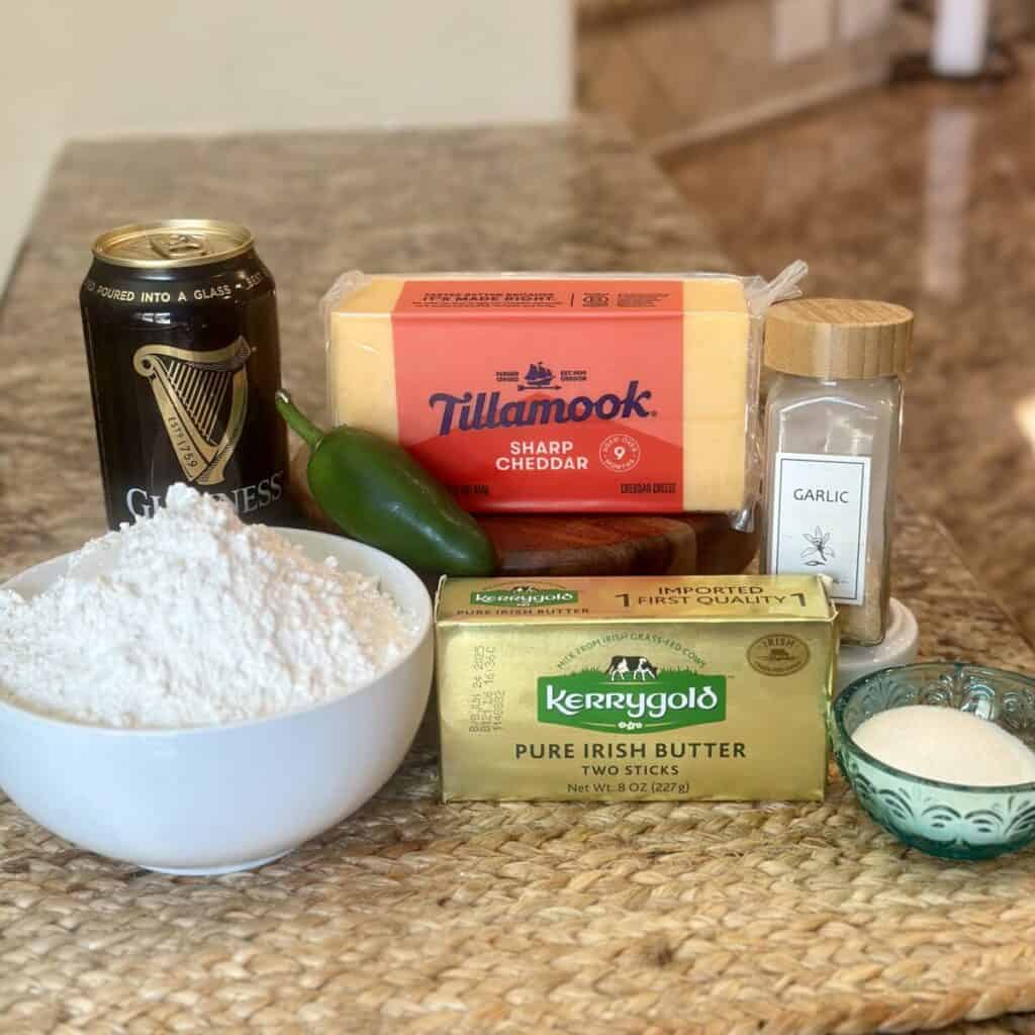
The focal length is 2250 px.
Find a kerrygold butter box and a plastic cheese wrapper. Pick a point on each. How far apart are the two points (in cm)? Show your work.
Kerrygold butter box: at (635, 687), depth ≈ 70.6 cm
Plastic cheese wrapper: at (560, 383), depth ≈ 77.2 cm
Gap in the image plane ≈ 10.2 cm
Depth gap = 77.2 − 70.6 = 6.6 cm
Total distance = √(gap in the image plane² + depth gap²) = √(10.2² + 6.6²) = 12.1 cm
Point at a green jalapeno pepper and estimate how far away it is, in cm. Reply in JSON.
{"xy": [388, 499], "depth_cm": 75.7}
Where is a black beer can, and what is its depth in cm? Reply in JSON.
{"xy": [185, 369], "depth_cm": 75.4}
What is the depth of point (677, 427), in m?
0.778
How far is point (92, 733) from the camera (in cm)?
64.1
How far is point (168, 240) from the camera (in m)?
0.779
